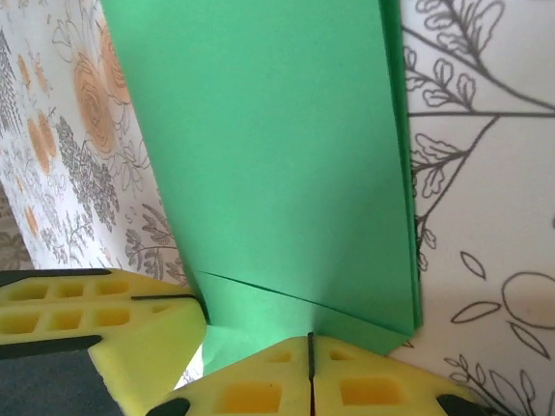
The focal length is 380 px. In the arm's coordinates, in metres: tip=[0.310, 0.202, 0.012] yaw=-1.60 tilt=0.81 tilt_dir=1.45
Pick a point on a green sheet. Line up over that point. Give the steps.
Green sheet: at (271, 118)
Going straight down, the gripper lands at: (316, 351)
Gap right in the image ≈ -0.010 m
Gap up in the image ≈ 0.057 m
Image right, in the arm's axes = (cos(yaw), sin(yaw)) = (cos(-1.60), sin(-1.60)) = (-0.029, -1.000)
Image up, in the arm's axes = (-sin(yaw), cos(yaw)) = (1.000, -0.029)
Move = gap right × image right + gap up × image up = -0.010 × (-0.029, -1.000) + 0.057 × (1.000, -0.029) = (0.057, 0.008) m
Target = tip + move = (0.310, 0.202) + (0.057, 0.008) = (0.367, 0.210) m
Length of the move = √(0.057² + 0.008²) = 0.058 m
Lined up before moving (within 0.02 m)? 0.058 ≥ 0.02, so no
